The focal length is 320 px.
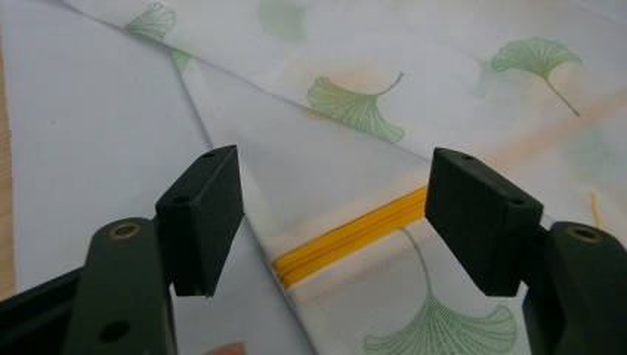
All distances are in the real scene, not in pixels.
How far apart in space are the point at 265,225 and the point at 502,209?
0.295ft

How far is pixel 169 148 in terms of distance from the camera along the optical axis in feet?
0.514

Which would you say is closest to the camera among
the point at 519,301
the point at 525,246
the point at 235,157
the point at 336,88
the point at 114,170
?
the point at 525,246

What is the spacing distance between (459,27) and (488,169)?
6.58 inches

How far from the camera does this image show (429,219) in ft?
0.357

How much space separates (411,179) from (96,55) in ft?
0.628

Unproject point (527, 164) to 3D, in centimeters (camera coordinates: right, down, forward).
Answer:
(10.8, -0.7, 16.1)

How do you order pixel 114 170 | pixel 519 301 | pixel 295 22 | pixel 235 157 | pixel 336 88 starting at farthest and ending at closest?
pixel 295 22
pixel 336 88
pixel 114 170
pixel 519 301
pixel 235 157

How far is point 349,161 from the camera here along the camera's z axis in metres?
0.155

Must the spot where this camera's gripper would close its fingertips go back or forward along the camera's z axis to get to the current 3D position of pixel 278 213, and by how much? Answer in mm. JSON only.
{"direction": "forward", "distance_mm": 32}

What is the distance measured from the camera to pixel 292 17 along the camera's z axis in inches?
8.36

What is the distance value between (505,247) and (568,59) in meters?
0.195

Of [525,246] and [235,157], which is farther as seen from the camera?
[235,157]

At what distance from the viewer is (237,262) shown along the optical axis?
0.129 meters

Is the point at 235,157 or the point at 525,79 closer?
the point at 235,157

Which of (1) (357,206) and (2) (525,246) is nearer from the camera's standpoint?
(2) (525,246)

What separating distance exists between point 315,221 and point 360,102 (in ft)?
0.243

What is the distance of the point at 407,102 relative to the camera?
6.97 inches

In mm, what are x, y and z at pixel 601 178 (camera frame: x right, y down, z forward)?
(144, 0, 159)

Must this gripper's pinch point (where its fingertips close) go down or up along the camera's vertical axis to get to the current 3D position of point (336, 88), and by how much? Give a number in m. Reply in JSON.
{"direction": "up", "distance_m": 0.046}

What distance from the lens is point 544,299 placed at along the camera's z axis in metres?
0.066

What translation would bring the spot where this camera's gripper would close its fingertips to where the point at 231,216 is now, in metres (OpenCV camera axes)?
(-0.030, 0.016, -0.010)

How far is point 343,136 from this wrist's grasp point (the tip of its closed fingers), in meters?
0.058

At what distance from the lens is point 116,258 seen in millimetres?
64

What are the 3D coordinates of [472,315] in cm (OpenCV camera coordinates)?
(6.0, 5.3, 12.1)

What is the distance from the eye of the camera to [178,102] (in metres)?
0.172

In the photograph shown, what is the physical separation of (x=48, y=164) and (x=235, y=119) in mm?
89
